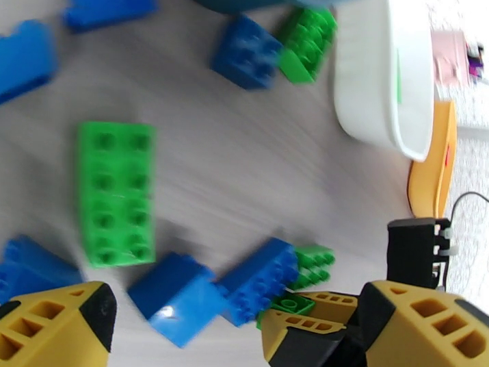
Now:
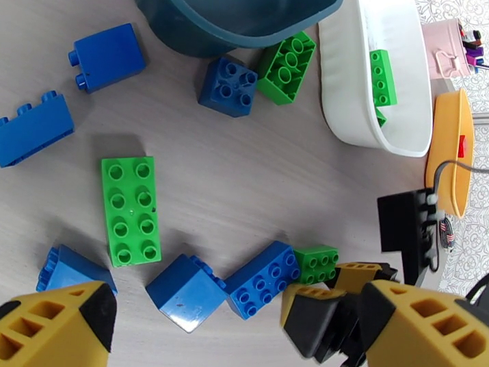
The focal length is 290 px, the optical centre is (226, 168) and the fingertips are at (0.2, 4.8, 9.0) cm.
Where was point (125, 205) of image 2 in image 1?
[112, 187]
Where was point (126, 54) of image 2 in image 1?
out of view
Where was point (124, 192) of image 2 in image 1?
[111, 168]
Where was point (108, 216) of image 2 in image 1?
[88, 200]
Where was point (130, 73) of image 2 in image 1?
[135, 14]
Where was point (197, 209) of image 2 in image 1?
[194, 196]
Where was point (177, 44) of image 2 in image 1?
out of view
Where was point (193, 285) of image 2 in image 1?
[190, 291]
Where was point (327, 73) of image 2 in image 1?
[342, 58]
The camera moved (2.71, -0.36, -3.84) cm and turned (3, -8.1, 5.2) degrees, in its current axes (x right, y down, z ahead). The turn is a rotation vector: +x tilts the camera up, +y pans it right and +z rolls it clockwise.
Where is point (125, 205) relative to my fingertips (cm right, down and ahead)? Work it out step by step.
In image 1: (112, 187)
Lens distortion: small
Without the rotation = (112, 187) rotated by (-3, 8.1, -5.2) degrees = (159, 209)
Shift in x = 159 − 125 = 34 px
Pixels from centre = 159 − 226 = -67 px
Depth = (focal length × move right − pixels from centre × move ahead) ÷ shift = (290 × 2.71 − (-67) × (-3.84)) ÷ 34 = (785.9 − 257.28) ÷ 34 = 528.62 ÷ 34 = 15.5 cm
Right of the camera ≈ -5.7 cm
Down from the camera ≈ 2.1 cm
From the fingertips = (right, down, depth) − fingertips = (-5.7, 2.1, 15.5) − (0.2, 4.8, 9.0) = (-5.9, -2.7, 6.5) cm
Is that point where the fingertips would close? no
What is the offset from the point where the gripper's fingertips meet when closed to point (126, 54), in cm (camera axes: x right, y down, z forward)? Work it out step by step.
In image 1: out of view, so can't triangulate
Depth by eye ≈ 15.5 cm
Right of the camera ≈ -6.0 cm
Down from the camera ≈ -6.8 cm
From the fingertips = (right, down, depth) − fingertips = (-6.0, -6.8, 15.5) − (0.2, 4.8, 9.0) = (-6.2, -11.6, 6.5) cm
Is that point where the fingertips would close? no
